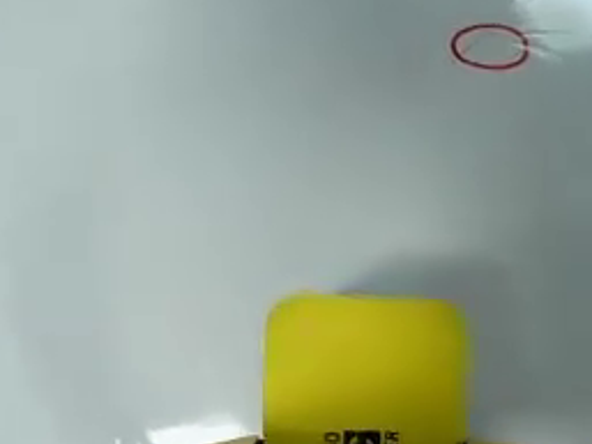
The Euclidean distance from the yellow eraser at pixel (362, 389) to point (256, 304) measures 8 cm.
The depth of the yellow eraser at pixel (362, 389) is 10 cm.
As far as I can tell, point (238, 19) is 21 cm from the camera.
From the viewpoint of this photo, point (256, 304) is 17 cm away.
Relative to the camera, point (381, 254) sits at a depth of 17 cm.
In the real scene, point (139, 111) and point (558, 123) are separated by 18 cm, point to point.
The depth of point (524, 136) is 17 cm.
